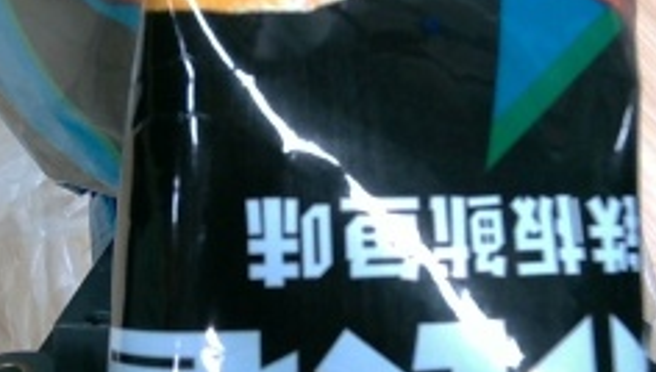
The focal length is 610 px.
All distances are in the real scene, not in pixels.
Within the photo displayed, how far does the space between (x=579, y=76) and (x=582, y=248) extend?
18 mm

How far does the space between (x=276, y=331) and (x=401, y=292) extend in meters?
0.013

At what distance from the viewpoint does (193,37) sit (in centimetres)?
5.9

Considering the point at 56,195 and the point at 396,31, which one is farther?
the point at 56,195

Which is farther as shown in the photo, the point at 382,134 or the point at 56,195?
the point at 56,195

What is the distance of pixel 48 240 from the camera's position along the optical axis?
9.01 inches

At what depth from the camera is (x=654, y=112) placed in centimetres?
37.2

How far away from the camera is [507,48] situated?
0.212ft

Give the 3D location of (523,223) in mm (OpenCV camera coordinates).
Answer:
(20, 4, 63)

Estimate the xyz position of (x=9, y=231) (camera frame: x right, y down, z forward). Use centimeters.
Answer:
(-12.4, 1.8, 22.3)

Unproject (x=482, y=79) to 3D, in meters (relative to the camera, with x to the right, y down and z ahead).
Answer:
(0.016, -0.011, 0.064)

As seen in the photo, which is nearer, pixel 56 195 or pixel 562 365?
pixel 562 365

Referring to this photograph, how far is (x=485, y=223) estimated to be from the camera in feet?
0.205

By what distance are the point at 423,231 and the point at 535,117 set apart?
0.017 m

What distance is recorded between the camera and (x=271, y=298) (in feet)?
0.189

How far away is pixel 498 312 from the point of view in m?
0.062

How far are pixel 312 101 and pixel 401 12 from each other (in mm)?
13

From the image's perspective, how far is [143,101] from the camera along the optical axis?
0.198 feet

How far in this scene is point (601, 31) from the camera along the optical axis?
2.63 inches

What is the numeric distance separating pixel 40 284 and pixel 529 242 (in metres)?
0.210

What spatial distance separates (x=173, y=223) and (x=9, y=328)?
0.639ft
